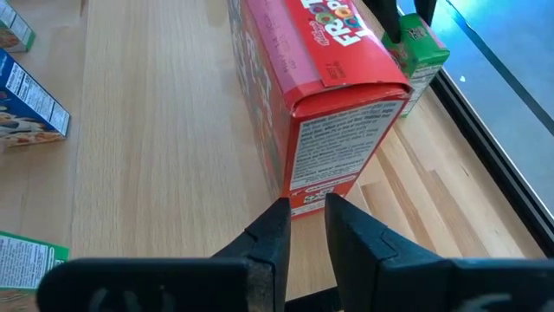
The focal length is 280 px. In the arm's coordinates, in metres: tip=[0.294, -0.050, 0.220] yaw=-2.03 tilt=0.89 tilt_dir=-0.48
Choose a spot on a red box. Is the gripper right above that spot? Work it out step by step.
Red box: pixel (320, 87)
Going straight down, the gripper lands at: (295, 252)
Error right in the image ≈ 0.000 m
Error up in the image ≈ 0.020 m
Image right, in the arm's axes = (cos(yaw), sin(yaw)) = (cos(-2.03), sin(-2.03)) = (-0.443, -0.896)
Image up, in the arm's axes = (-sin(yaw), cos(yaw)) = (0.896, -0.443)
Move = error right · image right + error up · image up = 0.000 · (-0.443, -0.896) + 0.020 · (0.896, -0.443) = (0.018, -0.009) m
New position = tip + move = (0.294, -0.050) + (0.018, -0.009) = (0.312, -0.059) m
Length of the move = √(0.018² + (-0.009)²) = 0.02012 m
Lined up (within 0.02 m)? 0.02012 ≥ 0.02, so no
